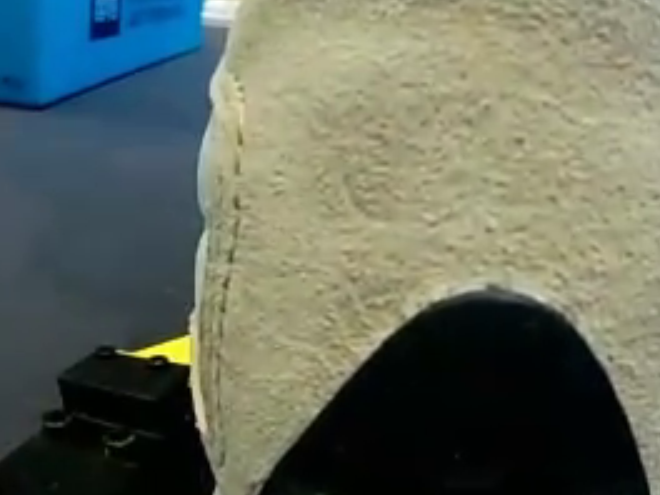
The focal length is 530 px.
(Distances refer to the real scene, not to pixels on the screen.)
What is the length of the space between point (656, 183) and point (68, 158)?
306 millimetres

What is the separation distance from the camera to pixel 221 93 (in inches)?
2.86

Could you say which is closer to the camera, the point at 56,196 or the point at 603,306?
the point at 603,306

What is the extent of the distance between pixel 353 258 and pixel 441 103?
0.070ft

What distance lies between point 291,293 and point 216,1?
7.038 ft

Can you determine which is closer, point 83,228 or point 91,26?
point 83,228

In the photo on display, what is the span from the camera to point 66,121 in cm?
34.4

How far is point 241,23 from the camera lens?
71 mm

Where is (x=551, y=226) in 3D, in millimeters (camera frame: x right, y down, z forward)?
(26, -2, 59)

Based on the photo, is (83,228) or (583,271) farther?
(83,228)

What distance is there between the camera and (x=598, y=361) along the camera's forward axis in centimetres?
5.8

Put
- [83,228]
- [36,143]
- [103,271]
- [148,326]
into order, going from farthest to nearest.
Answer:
[36,143] > [83,228] > [103,271] > [148,326]

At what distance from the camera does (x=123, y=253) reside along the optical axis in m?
0.20

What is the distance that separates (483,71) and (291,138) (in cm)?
2.5

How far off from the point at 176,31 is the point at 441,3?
0.61m

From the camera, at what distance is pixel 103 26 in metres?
0.42

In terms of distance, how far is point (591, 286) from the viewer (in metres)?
0.06

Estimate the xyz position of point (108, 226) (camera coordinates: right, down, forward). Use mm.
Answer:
(-99, -5, 223)

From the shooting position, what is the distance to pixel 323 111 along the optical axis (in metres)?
0.06

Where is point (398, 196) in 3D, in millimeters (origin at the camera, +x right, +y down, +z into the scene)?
(8, -6, 62)

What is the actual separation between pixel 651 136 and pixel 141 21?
540 mm

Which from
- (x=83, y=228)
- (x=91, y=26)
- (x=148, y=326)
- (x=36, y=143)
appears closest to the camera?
(x=148, y=326)

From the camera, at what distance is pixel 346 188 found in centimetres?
6.4
